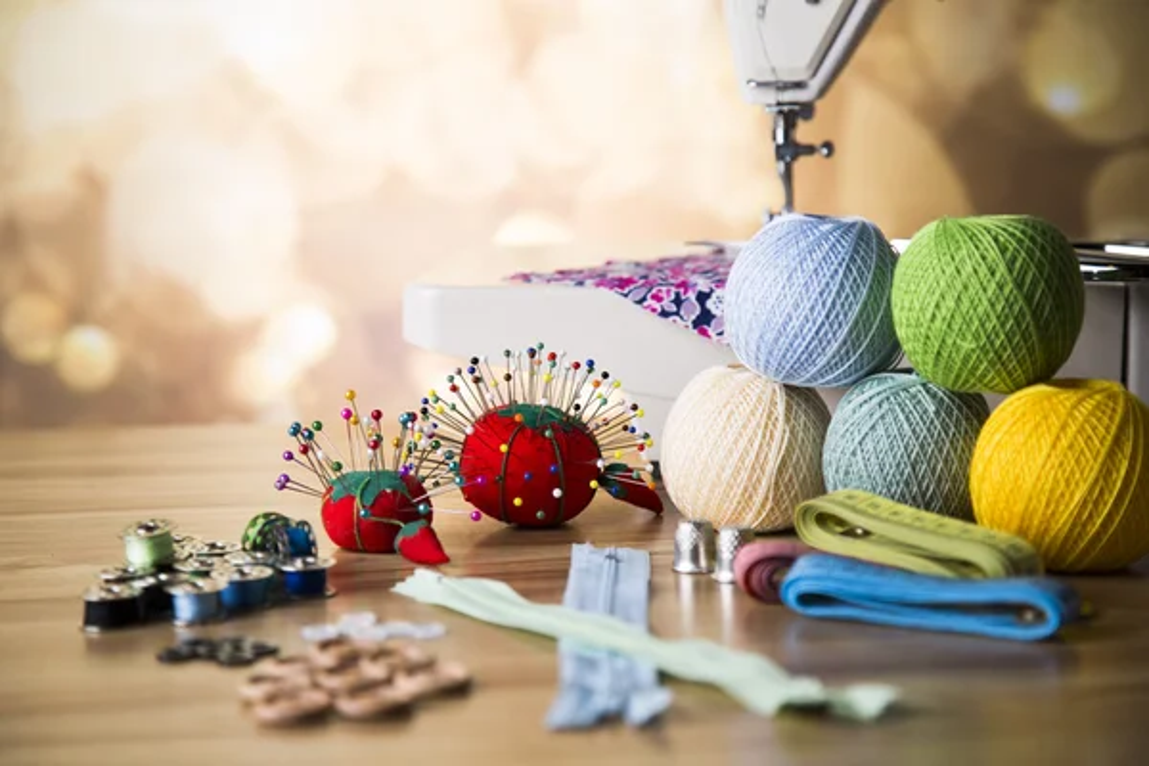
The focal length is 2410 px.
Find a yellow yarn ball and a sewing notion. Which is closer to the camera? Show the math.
Yellow yarn ball: at (743, 449), depth: about 99.1 cm
Sewing notion: at (650, 650), depth: about 79.0 cm
Comparison: 79.0 < 99.1
Answer: sewing notion
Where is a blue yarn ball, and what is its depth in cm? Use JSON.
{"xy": [812, 301], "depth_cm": 98.6}
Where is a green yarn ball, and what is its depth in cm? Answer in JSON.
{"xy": [989, 301], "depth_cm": 93.3}
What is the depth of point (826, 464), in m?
0.99
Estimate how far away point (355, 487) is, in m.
0.98
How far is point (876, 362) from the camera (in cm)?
100.1
